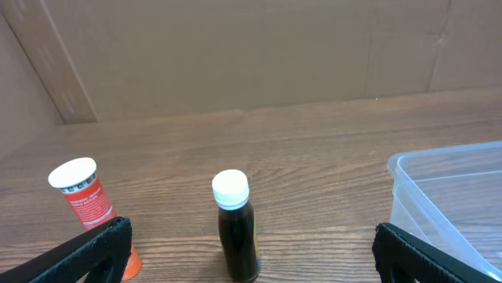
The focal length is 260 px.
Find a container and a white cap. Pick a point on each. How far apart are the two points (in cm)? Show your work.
Container: pixel (447, 191), depth ≈ 26.4 cm
White cap: pixel (230, 188), depth ≈ 20.4 cm
Gap in the image plane ≈ 22.2 cm
Depth gap = 26.4 - 20.4 = 6.0 cm
Total distance = √(gap in the image plane² + depth gap²) = √(22.2² + 6.0²) = 23.0 cm
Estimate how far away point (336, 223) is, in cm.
29.7
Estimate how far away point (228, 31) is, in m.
0.529
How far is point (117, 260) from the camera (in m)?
0.087
